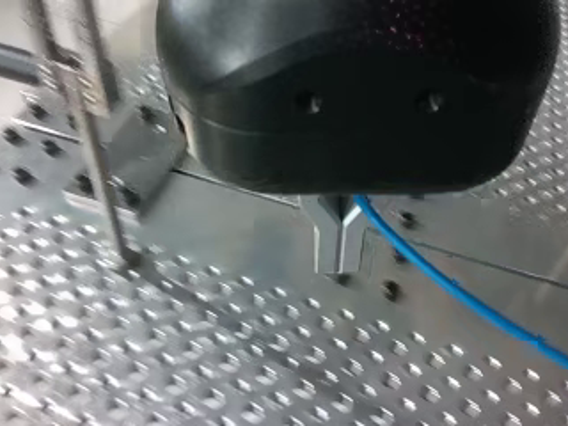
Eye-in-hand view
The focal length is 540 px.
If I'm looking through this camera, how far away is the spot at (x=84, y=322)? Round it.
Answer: 0.28 m
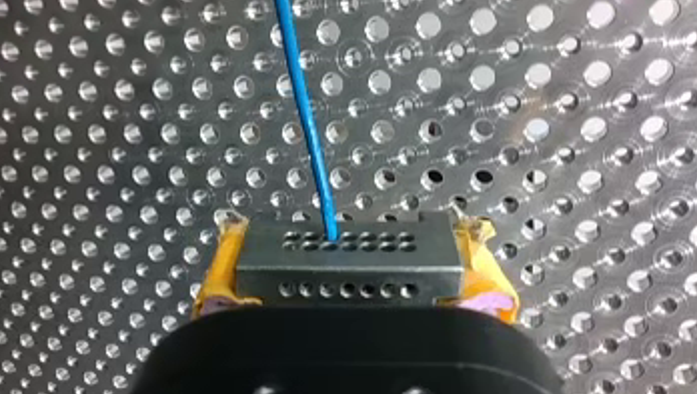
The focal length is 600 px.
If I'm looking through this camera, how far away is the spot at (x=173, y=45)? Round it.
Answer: 0.26 m
